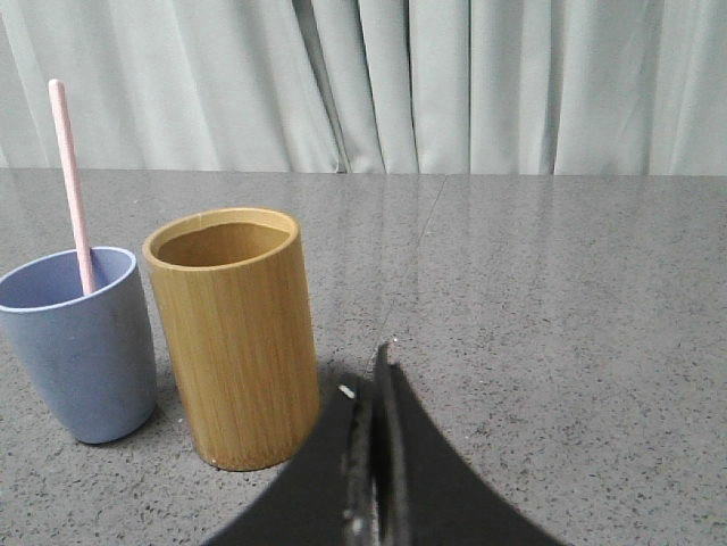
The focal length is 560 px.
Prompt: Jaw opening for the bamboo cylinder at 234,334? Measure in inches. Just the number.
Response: 3.1

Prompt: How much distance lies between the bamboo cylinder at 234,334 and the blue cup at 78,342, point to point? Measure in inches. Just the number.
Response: 3.7

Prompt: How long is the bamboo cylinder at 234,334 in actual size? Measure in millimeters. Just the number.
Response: 151

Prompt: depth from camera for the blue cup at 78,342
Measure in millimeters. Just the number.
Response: 306

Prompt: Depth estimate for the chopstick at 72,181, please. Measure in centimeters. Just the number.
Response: 35.0

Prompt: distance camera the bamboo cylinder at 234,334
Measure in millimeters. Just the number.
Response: 281

